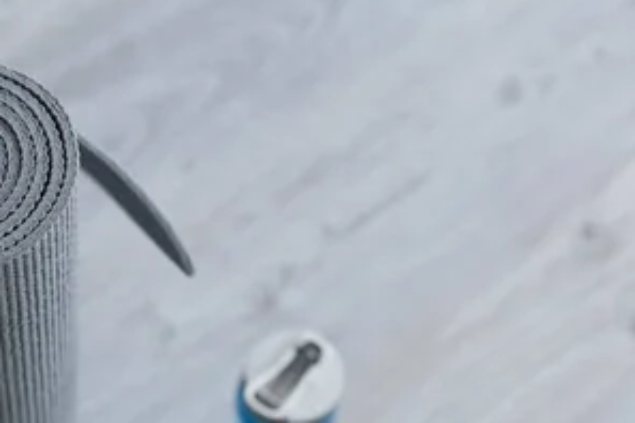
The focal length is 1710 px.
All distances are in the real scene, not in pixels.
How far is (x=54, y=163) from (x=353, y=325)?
62cm

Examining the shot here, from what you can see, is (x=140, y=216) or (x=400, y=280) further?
(x=400, y=280)

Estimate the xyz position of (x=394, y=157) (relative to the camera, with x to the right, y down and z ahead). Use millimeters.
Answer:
(65, -46, 1463)

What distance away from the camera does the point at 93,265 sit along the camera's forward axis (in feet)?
4.56

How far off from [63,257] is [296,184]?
24.5 inches

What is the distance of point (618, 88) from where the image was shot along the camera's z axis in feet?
4.98

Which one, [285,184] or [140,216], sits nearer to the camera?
[140,216]

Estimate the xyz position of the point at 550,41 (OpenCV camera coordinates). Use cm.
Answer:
(21, -15, 153)

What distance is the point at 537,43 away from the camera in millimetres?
1528

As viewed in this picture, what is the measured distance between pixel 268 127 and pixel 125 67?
13cm

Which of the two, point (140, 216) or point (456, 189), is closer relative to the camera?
point (140, 216)

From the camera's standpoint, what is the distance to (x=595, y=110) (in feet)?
4.94

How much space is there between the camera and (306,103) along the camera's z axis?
4.83ft

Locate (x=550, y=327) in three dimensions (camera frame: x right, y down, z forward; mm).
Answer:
(193, 97, 1418)

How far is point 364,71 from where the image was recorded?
4.90 feet

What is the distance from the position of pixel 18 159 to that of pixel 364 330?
0.63m

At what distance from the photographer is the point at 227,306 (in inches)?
54.7

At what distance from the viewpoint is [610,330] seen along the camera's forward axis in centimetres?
142

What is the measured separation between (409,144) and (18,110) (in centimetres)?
69

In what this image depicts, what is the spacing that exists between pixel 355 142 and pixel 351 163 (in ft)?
0.07

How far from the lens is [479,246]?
4.73 feet
